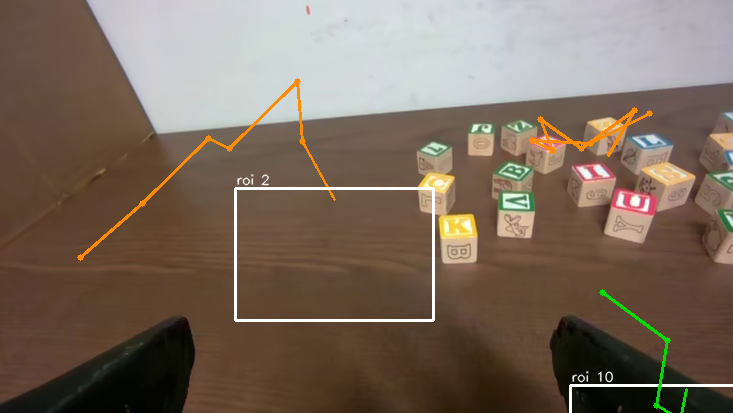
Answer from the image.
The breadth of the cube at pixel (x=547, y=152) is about 4.0 centimeters.
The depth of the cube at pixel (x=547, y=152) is 39.3 centimeters.
